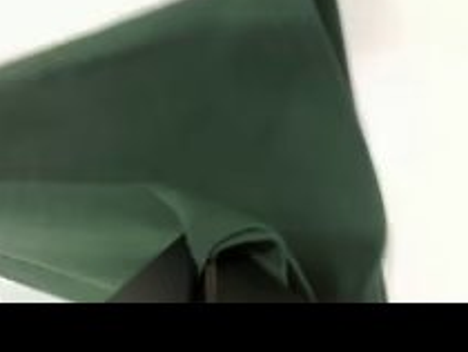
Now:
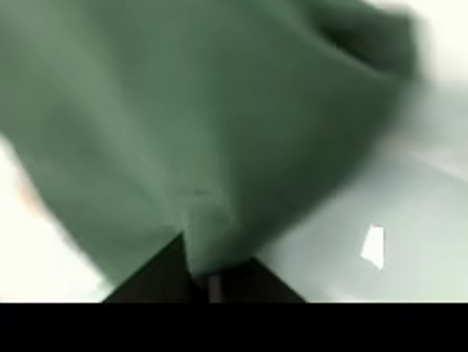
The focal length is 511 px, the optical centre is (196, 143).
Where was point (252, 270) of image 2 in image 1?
on the gripper
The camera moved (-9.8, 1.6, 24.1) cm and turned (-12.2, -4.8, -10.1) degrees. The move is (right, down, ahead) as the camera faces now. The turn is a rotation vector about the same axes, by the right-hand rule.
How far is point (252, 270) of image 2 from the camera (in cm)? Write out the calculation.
In image 1: it moves with the camera, so can't triangulate
Depth ~ 15.0 cm
